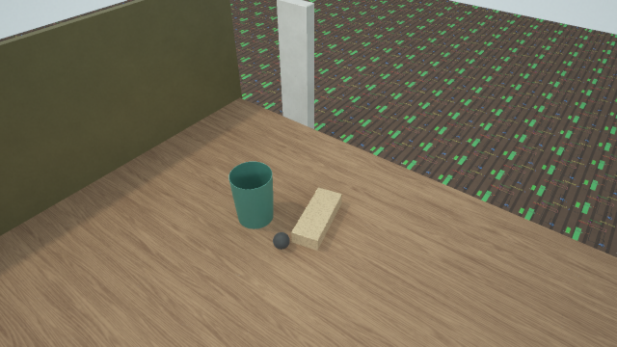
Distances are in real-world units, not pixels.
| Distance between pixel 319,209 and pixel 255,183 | 7 inches |
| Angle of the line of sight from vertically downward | 50° |
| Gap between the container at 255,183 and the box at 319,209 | 3 inches |
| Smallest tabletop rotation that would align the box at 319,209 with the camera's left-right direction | 67° |
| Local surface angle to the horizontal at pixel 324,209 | 0° |
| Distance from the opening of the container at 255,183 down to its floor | 6 inches |
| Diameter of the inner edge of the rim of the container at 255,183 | 4 inches |
